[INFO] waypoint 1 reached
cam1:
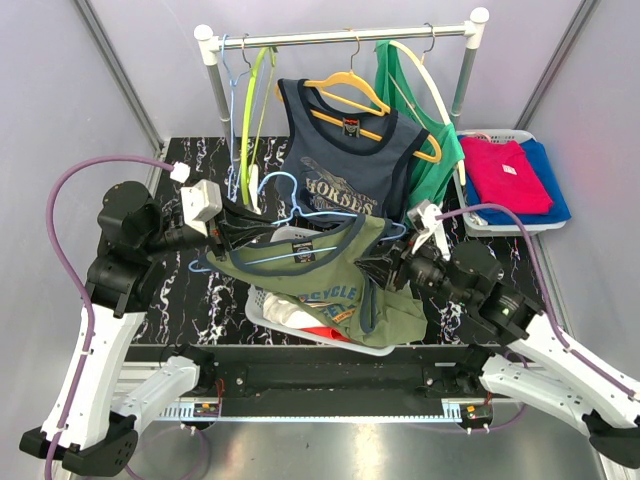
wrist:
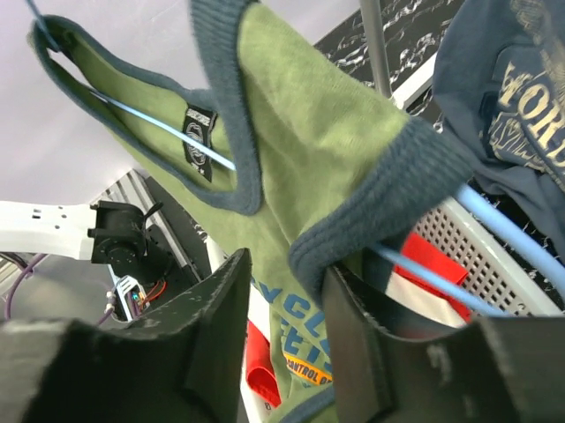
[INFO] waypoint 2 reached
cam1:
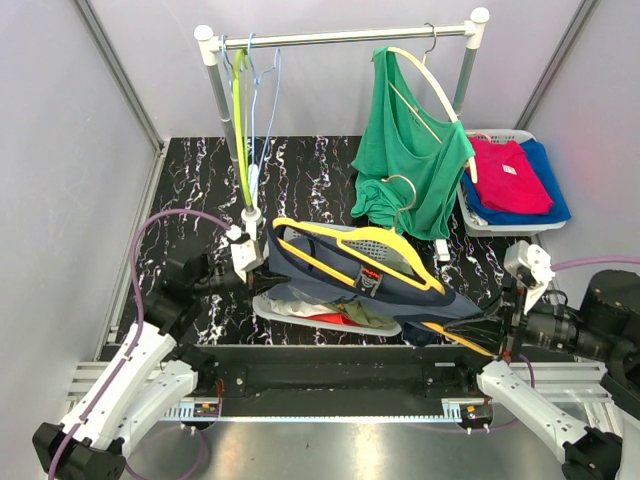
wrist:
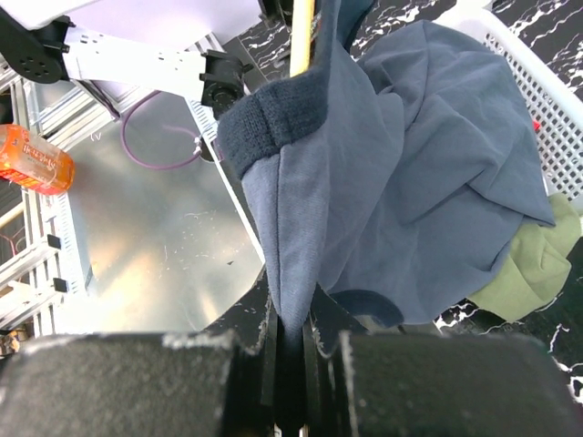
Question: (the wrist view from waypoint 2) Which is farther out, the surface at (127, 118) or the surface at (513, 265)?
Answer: It's the surface at (127, 118).

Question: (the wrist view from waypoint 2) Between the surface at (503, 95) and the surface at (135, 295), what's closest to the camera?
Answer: The closer one is the surface at (503, 95).

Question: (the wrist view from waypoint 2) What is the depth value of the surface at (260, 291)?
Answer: About 104 millimeters.

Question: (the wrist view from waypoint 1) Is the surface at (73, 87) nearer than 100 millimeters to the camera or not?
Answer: no

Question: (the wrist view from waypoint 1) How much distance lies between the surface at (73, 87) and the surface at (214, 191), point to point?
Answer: Somewhere around 135 millimeters.

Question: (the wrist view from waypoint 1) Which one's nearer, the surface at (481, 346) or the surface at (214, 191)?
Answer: Pretty sure it's the surface at (481, 346).

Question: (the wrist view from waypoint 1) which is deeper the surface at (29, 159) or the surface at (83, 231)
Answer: Looks like the surface at (29, 159).

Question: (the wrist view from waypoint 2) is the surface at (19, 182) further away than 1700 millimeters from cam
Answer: no

